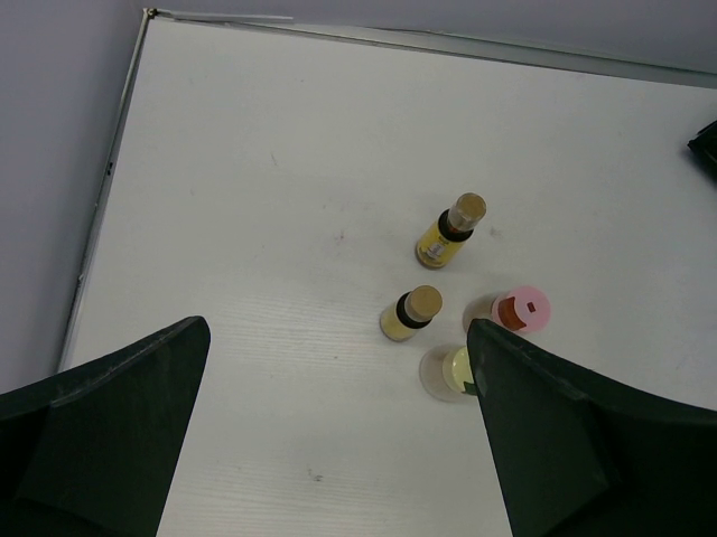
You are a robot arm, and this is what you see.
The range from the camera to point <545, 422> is 9.1 cm.
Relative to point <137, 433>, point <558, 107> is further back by 49.9 cm.
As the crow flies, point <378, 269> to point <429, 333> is 9.8 cm.
